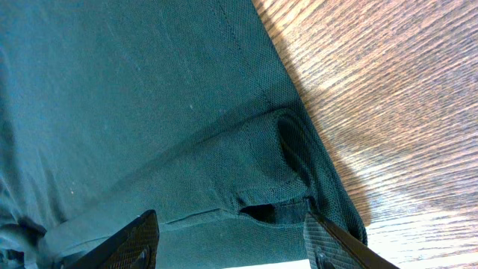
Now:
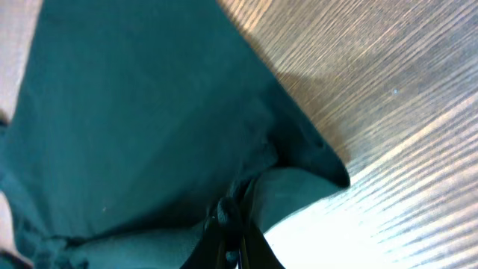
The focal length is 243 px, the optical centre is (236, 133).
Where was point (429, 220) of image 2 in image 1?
out of view
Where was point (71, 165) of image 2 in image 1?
[42, 139]
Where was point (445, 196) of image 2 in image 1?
out of view
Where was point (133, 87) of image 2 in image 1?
[118, 67]
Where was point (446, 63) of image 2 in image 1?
out of view
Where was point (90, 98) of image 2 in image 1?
[67, 67]
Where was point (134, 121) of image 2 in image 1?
[116, 110]
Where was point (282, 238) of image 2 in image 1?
out of view
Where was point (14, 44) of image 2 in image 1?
out of view
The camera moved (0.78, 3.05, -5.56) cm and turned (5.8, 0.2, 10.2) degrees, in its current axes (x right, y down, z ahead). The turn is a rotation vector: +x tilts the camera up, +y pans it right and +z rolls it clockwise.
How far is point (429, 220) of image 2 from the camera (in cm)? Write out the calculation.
Match in image 1: out of view, so can't triangulate
Depth ≈ 15.1 cm
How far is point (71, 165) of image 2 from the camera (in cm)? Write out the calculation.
Match in image 1: (42, 139)
Lens distortion: small
Without the rotation = (42, 139) rotated by (-5.8, -0.2, -10.2) degrees = (44, 199)
Parallax in y = 199 − 165 = 34 px
Pixels from centre = 199 − 133 = 66 px
Depth = (focal length × move down − pixels from centre × move ahead) ÷ parallax = (243 × 3.05 − 66 × (-5.56)) ÷ 34 = (741.15 − (-366.96)) ÷ 34 = 1108.11 ÷ 34 = 32.6 cm
